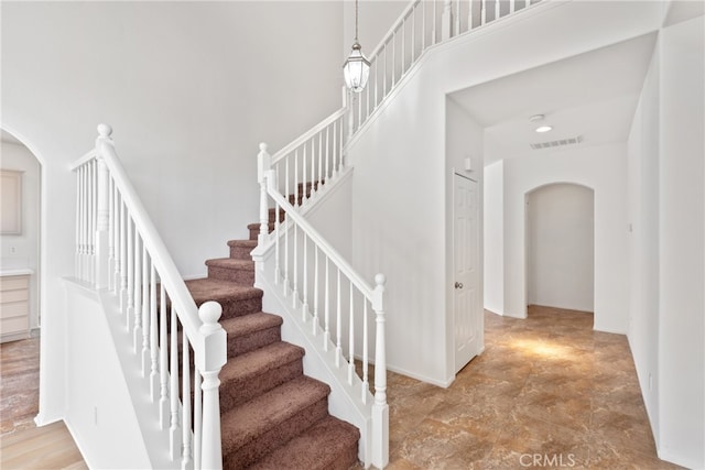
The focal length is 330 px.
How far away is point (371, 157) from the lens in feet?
12.3

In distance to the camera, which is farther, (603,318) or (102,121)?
(603,318)

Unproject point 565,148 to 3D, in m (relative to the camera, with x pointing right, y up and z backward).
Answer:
(3.37, 1.37, -5.20)

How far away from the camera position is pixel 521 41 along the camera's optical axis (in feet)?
8.72

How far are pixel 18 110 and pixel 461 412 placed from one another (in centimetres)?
415

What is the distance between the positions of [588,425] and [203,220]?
396 centimetres

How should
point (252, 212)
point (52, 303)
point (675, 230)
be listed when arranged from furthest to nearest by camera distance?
point (252, 212), point (52, 303), point (675, 230)

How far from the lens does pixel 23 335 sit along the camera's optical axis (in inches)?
168

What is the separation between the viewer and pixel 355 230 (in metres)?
3.92

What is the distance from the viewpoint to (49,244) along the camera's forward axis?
2.56 meters

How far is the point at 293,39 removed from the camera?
4586 mm

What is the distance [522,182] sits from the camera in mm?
5715

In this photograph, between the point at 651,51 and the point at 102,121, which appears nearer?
the point at 651,51

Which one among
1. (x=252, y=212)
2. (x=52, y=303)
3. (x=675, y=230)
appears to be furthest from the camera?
(x=252, y=212)

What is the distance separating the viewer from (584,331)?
4.89 metres

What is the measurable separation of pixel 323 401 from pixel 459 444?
102 centimetres

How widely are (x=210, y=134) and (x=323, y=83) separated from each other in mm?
2217

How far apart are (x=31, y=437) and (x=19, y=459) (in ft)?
0.83

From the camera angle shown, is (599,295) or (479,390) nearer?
(479,390)

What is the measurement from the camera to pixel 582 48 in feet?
7.94

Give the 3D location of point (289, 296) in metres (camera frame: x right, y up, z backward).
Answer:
(-0.53, -0.51, -2.74)

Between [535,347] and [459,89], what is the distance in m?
3.33

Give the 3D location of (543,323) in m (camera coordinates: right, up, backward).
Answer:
(3.11, -1.43, -5.35)
